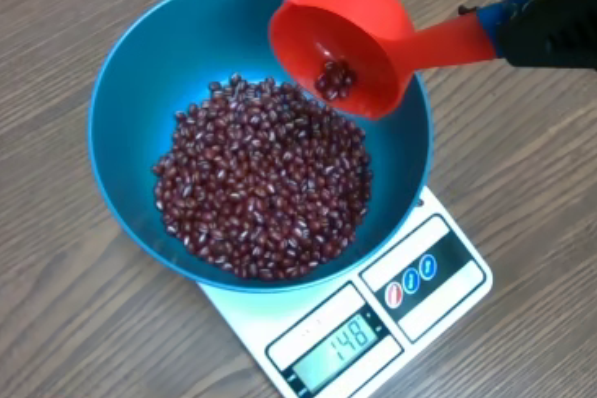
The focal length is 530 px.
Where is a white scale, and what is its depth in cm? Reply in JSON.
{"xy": [336, 333], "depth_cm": 32.3}
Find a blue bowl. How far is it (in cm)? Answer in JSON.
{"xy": [198, 39], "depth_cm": 29.6}
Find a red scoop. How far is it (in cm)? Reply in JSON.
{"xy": [343, 18], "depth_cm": 20.3}
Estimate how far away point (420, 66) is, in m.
0.206
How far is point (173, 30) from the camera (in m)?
0.280
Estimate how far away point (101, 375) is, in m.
0.319
